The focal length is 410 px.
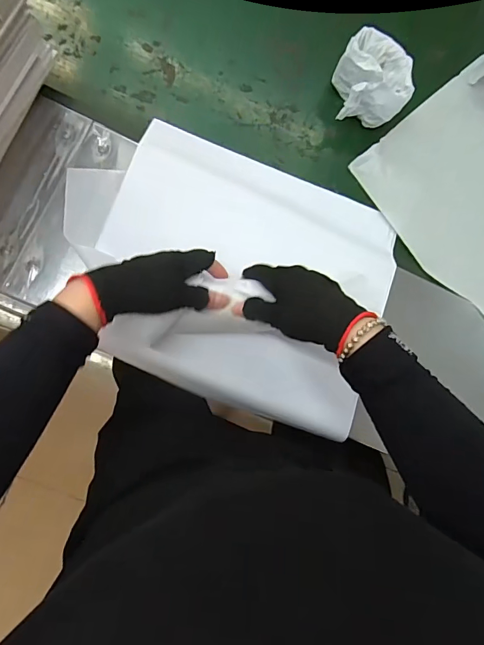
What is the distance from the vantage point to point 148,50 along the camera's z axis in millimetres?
550

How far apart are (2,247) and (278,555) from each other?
1.528ft

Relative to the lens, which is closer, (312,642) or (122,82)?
(312,642)

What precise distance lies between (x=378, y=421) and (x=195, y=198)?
1.173 feet

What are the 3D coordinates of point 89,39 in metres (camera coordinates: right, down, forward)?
(-0.202, -0.376, 0.539)

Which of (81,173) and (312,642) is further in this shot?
(81,173)

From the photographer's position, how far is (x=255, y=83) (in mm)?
568

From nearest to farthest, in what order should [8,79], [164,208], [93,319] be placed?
[93,319], [8,79], [164,208]

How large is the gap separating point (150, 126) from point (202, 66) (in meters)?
0.126

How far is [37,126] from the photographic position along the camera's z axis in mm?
489

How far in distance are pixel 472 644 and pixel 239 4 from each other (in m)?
0.772

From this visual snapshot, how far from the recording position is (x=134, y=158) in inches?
19.53

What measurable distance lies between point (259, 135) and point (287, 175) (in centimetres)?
6.8

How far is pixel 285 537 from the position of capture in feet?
1.529

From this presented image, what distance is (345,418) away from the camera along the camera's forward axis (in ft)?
1.636

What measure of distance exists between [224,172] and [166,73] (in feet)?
0.512

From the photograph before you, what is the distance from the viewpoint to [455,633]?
1.160 ft

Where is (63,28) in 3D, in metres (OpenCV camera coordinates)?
(-0.236, -0.387, 0.536)

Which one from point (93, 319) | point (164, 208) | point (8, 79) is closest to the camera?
point (93, 319)

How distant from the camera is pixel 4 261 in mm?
458

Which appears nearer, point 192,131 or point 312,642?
point 312,642

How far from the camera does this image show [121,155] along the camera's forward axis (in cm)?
49.4

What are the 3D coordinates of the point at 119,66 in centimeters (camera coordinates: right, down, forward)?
(-16.3, -34.0, 54.1)
